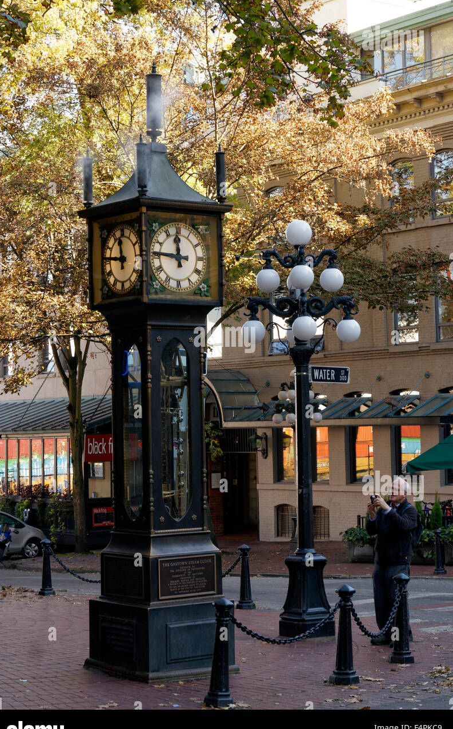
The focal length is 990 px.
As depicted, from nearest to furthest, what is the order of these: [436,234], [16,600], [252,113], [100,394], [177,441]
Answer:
[177,441] < [16,600] < [252,113] < [436,234] < [100,394]

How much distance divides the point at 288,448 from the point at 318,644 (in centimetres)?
1845

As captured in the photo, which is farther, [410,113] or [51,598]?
[410,113]

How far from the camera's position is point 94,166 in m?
21.2

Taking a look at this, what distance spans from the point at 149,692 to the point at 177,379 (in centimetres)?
298

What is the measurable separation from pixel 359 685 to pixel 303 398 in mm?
4152

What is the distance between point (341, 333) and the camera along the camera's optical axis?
13222 mm

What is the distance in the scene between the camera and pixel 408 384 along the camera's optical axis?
1024 inches

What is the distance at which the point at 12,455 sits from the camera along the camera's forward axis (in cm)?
3433

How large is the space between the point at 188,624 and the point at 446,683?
238 cm

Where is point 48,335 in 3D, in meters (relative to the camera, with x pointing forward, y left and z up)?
(21.58, 3.89, 0.63)

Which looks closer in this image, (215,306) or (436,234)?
(215,306)

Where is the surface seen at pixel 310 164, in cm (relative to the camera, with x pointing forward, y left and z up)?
(2207, -188, 448)

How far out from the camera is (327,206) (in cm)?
2205

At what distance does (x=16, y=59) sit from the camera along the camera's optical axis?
21.2 meters

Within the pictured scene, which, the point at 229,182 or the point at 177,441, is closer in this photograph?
the point at 177,441

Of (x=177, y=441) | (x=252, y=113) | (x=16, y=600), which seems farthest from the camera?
(x=252, y=113)

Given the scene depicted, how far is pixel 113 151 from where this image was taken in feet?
70.0

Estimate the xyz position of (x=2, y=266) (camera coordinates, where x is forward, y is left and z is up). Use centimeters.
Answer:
(2491, 566, 249)

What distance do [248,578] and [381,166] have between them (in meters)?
11.1

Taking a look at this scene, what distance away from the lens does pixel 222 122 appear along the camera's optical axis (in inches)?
845

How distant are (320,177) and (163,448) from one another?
14325mm

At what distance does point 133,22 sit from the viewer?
21.0m
